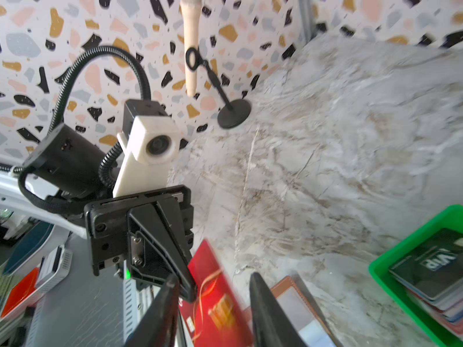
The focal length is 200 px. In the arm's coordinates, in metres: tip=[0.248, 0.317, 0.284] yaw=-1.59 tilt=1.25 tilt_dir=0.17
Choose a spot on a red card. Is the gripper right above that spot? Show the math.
Red card: at (213, 317)
Where the gripper would land: (225, 289)
Error right in the image ~ -0.018 m
Error up in the image ~ -0.008 m
Image right, in the arm's axes = (cos(yaw), sin(yaw)) = (cos(-1.59), sin(-1.59)) = (-0.019, -1.000)
Image up, in the arm's axes = (-sin(yaw), cos(yaw)) = (1.000, -0.019)
Move = error right * image right + error up * image up = -0.018 * (-0.019, -1.000) + (-0.008) * (1.000, -0.019) = (-0.008, 0.018) m
Target = tip + move = (0.248, 0.317) + (-0.008, 0.018) = (0.240, 0.335) m
Distance to move = sqrt((-0.008)**2 + 0.018**2) = 0.01970 m
Lined up (within 0.02 m)? 0.01970 < 0.02, so yes
